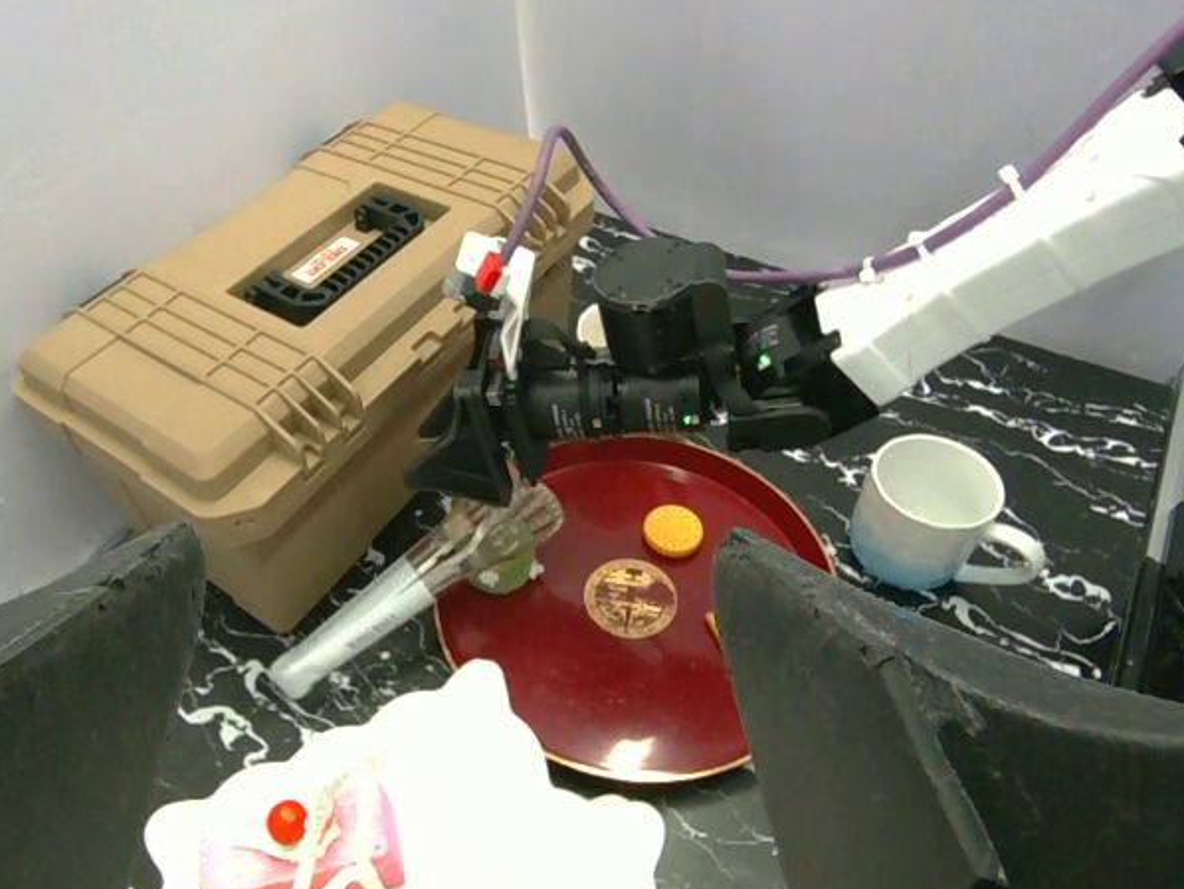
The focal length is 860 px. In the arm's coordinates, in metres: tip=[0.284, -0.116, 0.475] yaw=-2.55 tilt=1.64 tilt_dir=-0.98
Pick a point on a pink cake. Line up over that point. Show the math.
Pink cake: pixel (339, 808)
Going straight down, the gripper lands: below the image
Error right in the image ≈ -0.053 m
Error up in the image ≈ 0.018 m
Image right, in the arm's axes = (cos(yaw), sin(yaw)) = (cos(-2.55), sin(-2.55)) = (-0.830, -0.558)
Image up, in the arm's axes = (-sin(yaw), cos(yaw)) = (0.558, -0.830)
Move = error right * image right + error up * image up = -0.053 * (-0.830, -0.558) + 0.018 * (0.558, -0.830) = (0.054, 0.015) m
Target = tip + move = (0.284, -0.116) + (0.054, 0.015) = (0.338, -0.101) m
Distance to move = sqrt(0.054^2 + 0.015^2) = 0.056 m
Already lined up (within 0.02 m)? 0.056 >= 0.02, so no
